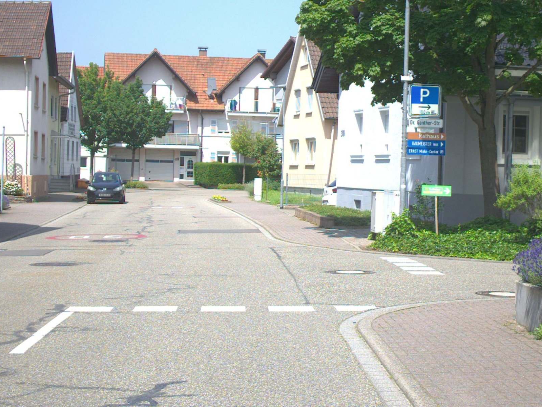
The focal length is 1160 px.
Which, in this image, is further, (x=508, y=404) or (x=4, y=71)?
(x=4, y=71)

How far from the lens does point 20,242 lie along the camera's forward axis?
989 inches

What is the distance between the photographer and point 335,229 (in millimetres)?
29339

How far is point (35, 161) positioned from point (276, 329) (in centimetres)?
4087

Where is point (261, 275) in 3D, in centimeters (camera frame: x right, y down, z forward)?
(-14, 105, 1704)

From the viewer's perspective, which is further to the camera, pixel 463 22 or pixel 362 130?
pixel 362 130

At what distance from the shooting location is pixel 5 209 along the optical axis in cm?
3758

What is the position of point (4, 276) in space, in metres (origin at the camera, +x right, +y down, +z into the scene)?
(-3.88, 1.05, 16.86)

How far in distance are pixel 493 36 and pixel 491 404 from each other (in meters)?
14.8

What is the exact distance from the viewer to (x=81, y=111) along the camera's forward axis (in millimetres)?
75257

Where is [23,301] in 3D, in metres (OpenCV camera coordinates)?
(-2.92, 1.14, 13.70)

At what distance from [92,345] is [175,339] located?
0.76 m

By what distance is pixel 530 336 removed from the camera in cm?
1052

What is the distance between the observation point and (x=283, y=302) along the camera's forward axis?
13704 millimetres

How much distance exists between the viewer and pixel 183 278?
1656 centimetres

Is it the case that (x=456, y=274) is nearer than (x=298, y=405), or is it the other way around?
(x=298, y=405)

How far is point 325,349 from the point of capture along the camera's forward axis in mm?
10080

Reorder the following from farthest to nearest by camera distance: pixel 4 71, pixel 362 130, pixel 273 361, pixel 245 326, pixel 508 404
pixel 4 71 > pixel 362 130 > pixel 245 326 > pixel 273 361 > pixel 508 404

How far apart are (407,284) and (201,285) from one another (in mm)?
2821

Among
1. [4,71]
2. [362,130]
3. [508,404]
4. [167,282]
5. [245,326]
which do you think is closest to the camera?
[508,404]

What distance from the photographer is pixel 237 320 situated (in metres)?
11.8

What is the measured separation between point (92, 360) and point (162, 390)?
1379 millimetres

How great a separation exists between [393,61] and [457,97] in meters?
3.41
